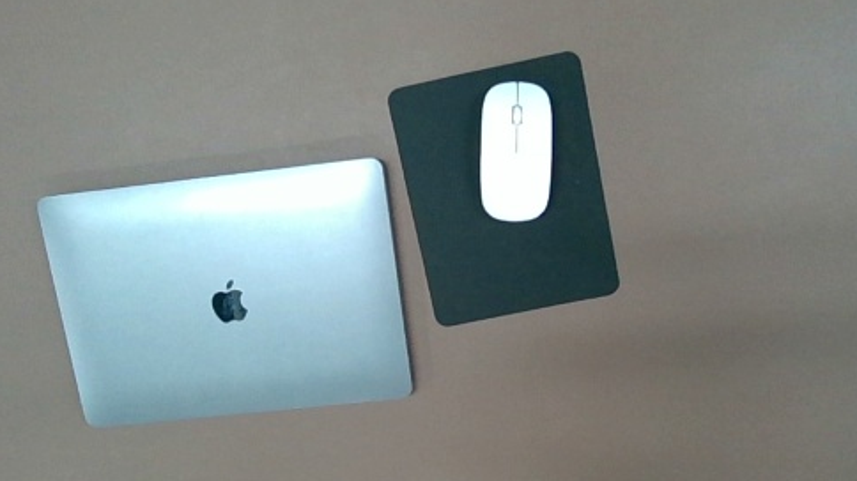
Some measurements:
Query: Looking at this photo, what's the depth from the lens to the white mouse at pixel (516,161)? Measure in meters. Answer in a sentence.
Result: Looking through the camera, the white mouse at pixel (516,161) is about 0.560 m away.
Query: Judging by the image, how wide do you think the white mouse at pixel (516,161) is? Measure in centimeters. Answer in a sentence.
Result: Side to side, the width of the white mouse at pixel (516,161) is about 5.8 cm.
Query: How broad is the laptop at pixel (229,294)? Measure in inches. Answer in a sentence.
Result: Measured across, the laptop at pixel (229,294) comes to 8.3 in.
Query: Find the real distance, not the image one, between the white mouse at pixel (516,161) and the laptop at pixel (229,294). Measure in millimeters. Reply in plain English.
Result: Straight-line distance, the white mouse at pixel (516,161) to the laptop at pixel (229,294): 276 mm.
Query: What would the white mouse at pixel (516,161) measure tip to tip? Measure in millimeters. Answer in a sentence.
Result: Lengthwise, the white mouse at pixel (516,161) comes in at around 113 mm.
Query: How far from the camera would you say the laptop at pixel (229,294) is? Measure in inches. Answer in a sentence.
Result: From the lens, the laptop at pixel (229,294) is about 23.8 in away.
